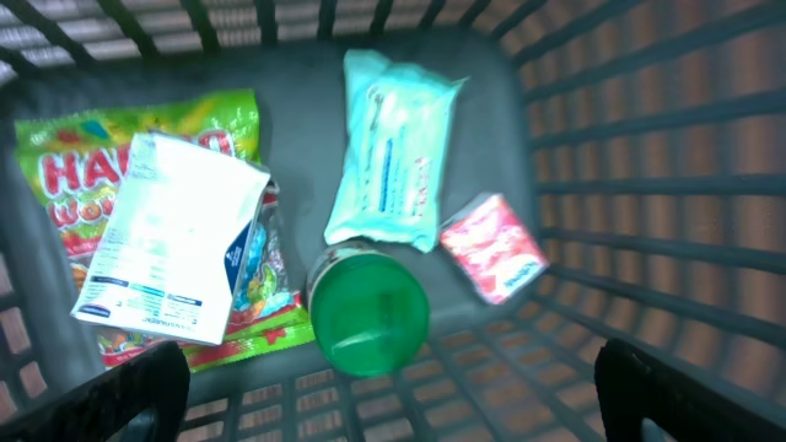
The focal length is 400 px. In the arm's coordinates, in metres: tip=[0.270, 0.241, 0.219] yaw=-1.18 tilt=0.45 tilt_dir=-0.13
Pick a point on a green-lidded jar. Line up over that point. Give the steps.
Green-lidded jar: at (370, 312)
Spot straight below the gripper: (336, 265)
Gap right in the picture ≈ 0.016 m
Gap up in the picture ≈ -0.023 m
Picture right, in the arm's axes = (cos(yaw), sin(yaw)) = (cos(-1.18), sin(-1.18)) = (0.381, -0.925)
Picture up, in the arm's axes = (-sin(yaw), cos(yaw)) = (0.925, 0.381)
Move = gap right * picture right + gap up * picture up = 0.016 * (0.381, -0.925) + (-0.023) * (0.925, 0.381) = (-0.015, -0.024) m
Target = tip + move = (0.270, 0.241) + (-0.015, -0.024) = (0.255, 0.217) m
Length of the move = sqrt((-0.015)^2 + (-0.024)^2) = 0.028 m
Lined up already (within 0.02 m)? 0.028 >= 0.02, so no
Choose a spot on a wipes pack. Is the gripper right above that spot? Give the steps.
Wipes pack: at (399, 96)
Spot straight below the gripper: (336, 265)
Gap right in the picture ≈ 0.045 m
Gap up in the picture ≈ 0.105 m
Picture right, in the arm's axes = (cos(yaw), sin(yaw)) = (cos(-1.18), sin(-1.18)) = (0.381, -0.925)
Picture up, in the arm's axes = (-sin(yaw), cos(yaw)) = (0.925, 0.381)
Move = gap right * picture right + gap up * picture up = 0.045 * (0.381, -0.925) + 0.105 * (0.925, 0.381) = (0.114, -0.002) m
Target = tip + move = (0.270, 0.241) + (0.114, -0.002) = (0.384, 0.239) m
Length of the move = sqrt(0.114^2 + (-0.002)^2) = 0.114 m
Lined up (within 0.02 m)? 0.114 >= 0.02, so no
